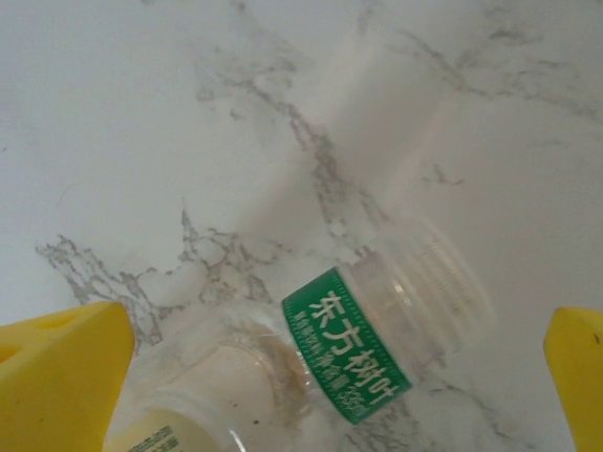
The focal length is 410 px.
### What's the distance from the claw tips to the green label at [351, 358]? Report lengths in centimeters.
1.5 centimeters

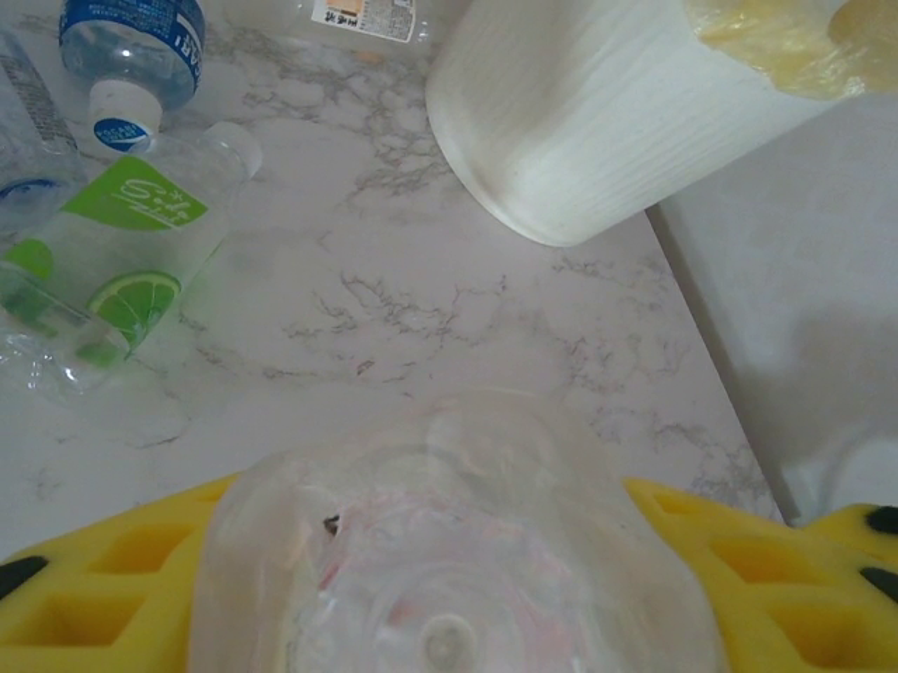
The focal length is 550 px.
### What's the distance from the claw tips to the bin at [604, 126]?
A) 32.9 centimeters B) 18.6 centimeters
A) 32.9 centimeters

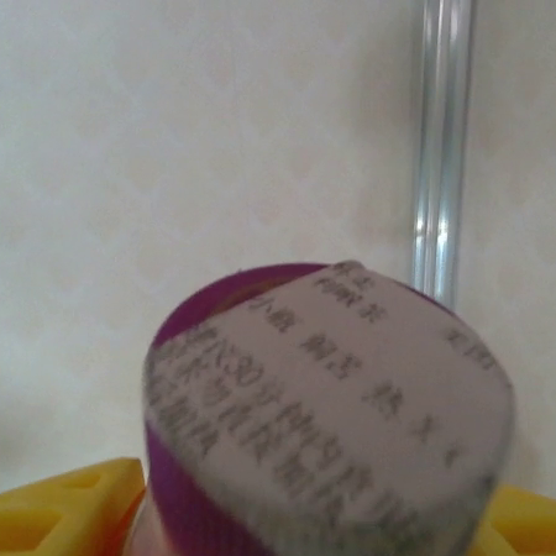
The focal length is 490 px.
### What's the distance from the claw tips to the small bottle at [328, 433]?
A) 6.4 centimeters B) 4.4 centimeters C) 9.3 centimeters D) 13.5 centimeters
B) 4.4 centimeters

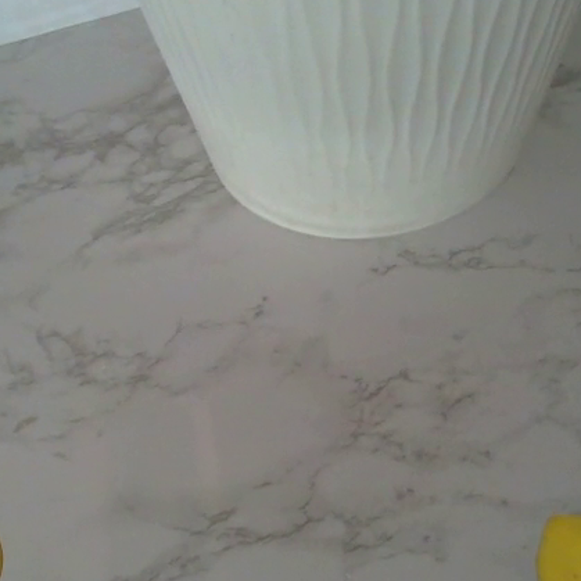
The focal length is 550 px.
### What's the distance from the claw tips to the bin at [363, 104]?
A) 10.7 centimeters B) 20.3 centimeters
B) 20.3 centimeters

